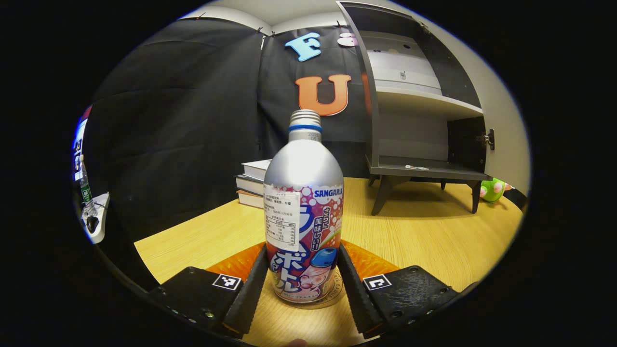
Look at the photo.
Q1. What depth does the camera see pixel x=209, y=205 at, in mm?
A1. 684 mm.

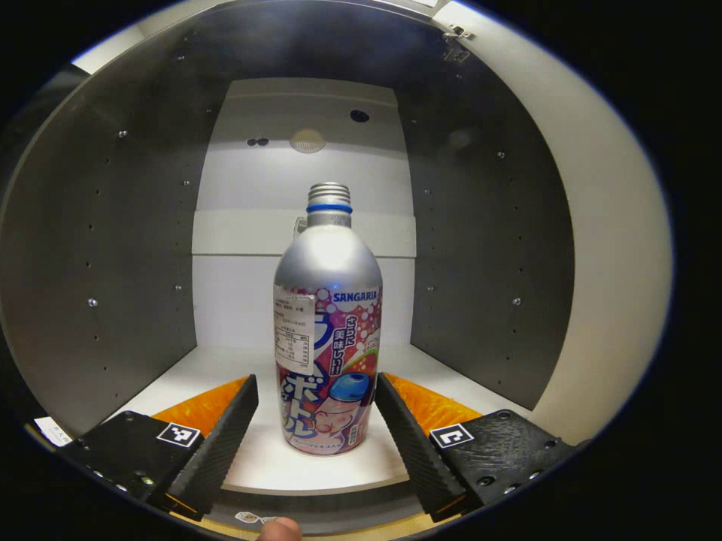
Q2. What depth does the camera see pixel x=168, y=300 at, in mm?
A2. 212 mm.

